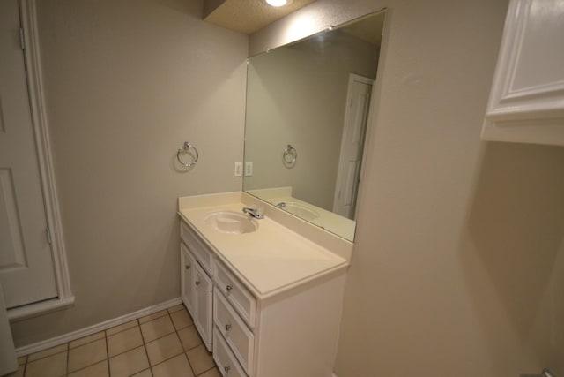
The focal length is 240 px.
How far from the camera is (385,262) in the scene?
3.56ft

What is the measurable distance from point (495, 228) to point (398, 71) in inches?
26.2

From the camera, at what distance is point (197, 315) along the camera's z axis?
5.29ft

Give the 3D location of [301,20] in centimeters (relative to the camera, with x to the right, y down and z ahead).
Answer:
(11, -96, 140)

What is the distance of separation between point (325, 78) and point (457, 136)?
866 millimetres

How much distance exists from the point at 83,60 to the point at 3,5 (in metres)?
0.32

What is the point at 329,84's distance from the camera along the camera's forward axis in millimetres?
1447

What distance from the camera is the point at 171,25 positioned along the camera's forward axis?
153cm

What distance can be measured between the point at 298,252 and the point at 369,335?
51 cm

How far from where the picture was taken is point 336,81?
1.39 m

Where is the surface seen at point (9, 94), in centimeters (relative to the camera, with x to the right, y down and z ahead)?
(-131, -45, 118)

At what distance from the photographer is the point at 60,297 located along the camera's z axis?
1490 mm

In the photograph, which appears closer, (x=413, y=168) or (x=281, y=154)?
(x=413, y=168)

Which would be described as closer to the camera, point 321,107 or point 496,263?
point 496,263

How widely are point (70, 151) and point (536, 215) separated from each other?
2057 mm

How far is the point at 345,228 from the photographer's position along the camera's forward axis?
128 centimetres

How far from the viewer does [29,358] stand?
1.44 meters

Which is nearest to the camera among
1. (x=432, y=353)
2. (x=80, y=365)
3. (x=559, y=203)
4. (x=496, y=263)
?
(x=559, y=203)

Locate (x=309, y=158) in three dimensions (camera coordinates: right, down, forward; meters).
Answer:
(0.19, -0.20, 1.65)

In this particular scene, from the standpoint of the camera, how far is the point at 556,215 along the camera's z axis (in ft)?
2.16

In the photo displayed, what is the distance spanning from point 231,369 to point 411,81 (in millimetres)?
1559

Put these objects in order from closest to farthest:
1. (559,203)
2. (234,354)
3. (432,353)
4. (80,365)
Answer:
(559,203), (432,353), (234,354), (80,365)

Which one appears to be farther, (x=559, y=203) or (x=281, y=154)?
(x=281, y=154)
